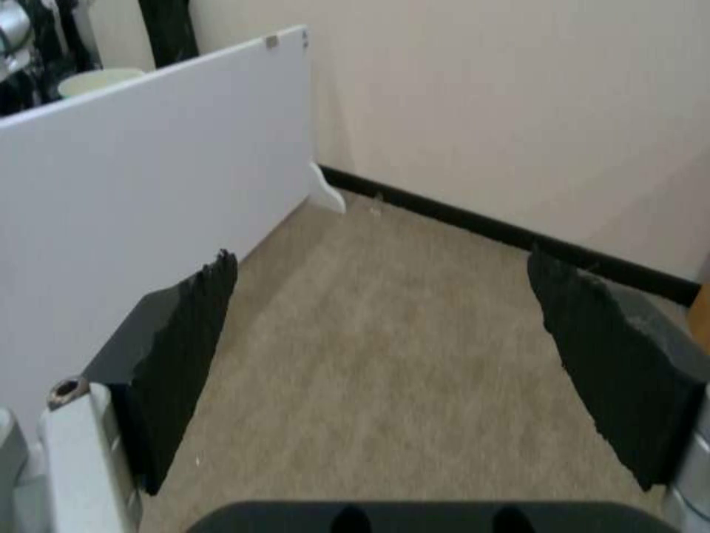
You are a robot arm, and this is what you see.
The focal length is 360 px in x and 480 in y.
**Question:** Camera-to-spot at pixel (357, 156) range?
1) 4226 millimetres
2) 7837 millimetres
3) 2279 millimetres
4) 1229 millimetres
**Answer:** 4

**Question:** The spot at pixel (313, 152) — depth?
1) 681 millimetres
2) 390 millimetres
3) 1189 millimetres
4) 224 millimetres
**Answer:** 3

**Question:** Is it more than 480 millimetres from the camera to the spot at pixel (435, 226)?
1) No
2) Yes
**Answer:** 2

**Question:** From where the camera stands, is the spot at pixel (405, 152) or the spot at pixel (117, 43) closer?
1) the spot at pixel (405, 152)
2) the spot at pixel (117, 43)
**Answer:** 1

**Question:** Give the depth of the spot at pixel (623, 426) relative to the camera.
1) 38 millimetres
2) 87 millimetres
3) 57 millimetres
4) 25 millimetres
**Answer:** 2

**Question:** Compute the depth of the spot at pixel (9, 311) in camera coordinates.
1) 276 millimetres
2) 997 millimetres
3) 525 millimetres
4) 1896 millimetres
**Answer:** 3

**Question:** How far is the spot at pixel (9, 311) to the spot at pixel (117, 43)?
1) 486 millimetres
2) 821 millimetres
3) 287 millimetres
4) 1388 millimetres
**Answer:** 4

